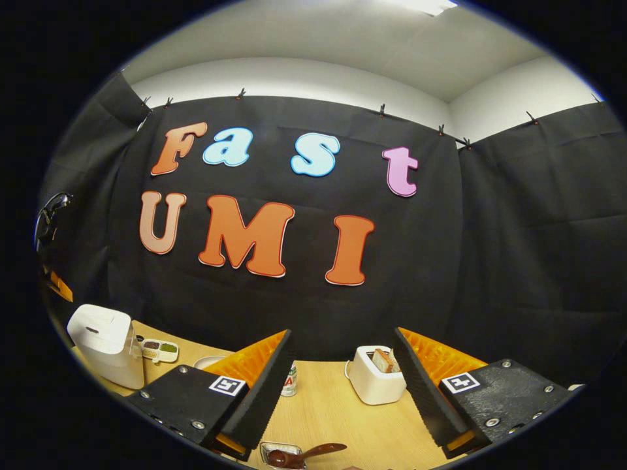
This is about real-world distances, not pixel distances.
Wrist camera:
Straight-line distance, pixel (512,190) to pixel (382,120): 78 centimeters.
Of pixel (382,120) and pixel (360,90), the camera is farther from pixel (360,90).
Straight-line distance, pixel (484,172) to pixel (255,203): 111 centimeters.
Between pixel (360,90) and pixel (196,287), the distance is 216 centimeters.
By my estimate, pixel (512,190) is 56 centimeters from the camera.
The scene depth at pixel (484,172) is 76 centimeters.
The camera is separated from pixel (255,203) by 80 centimeters.
Seen from the camera, pixel (435,317) lies at a depth of 79 centimeters.
